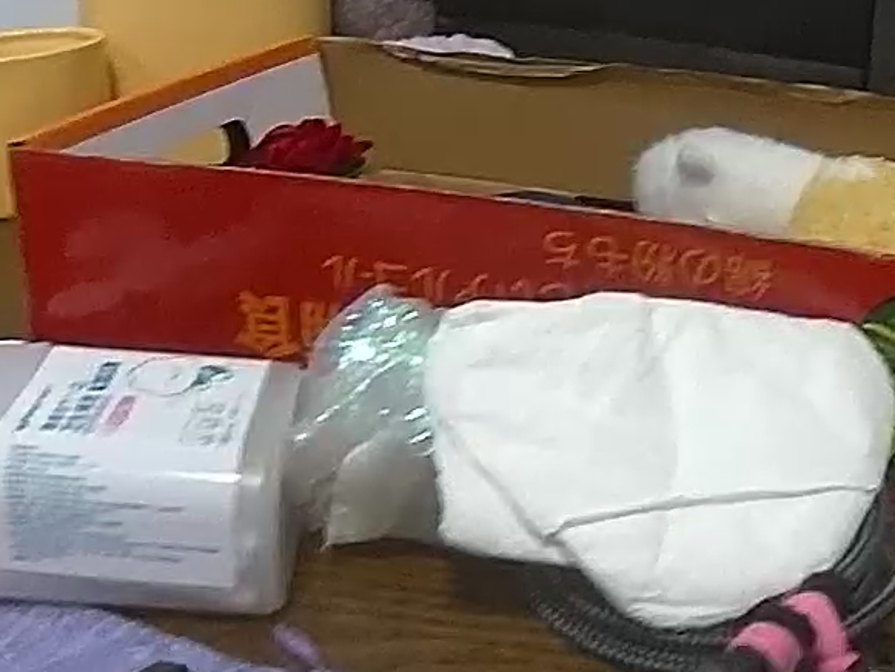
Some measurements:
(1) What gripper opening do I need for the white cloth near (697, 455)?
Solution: roughly 9.8 cm
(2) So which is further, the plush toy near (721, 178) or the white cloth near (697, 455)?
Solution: the plush toy
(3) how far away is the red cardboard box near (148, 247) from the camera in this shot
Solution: roughly 32.4 cm
